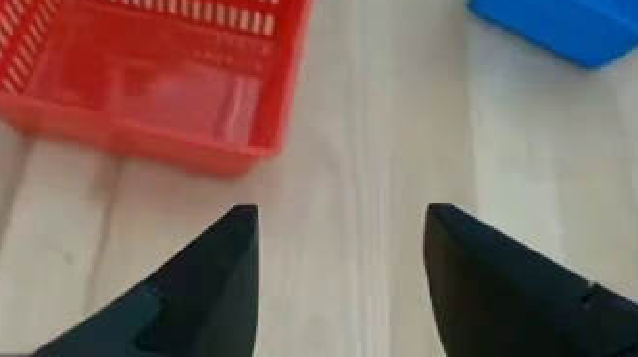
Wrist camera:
Operator: How far does the hand need to go straight ahead to be even with the red basket near <127, 52>?
A: 74 mm
B: 245 mm
C: 135 mm
Robot: B
Operator: Tell me whether the red basket near <127, 52> is left or right of the end effector.
A: left
B: right
Robot: A
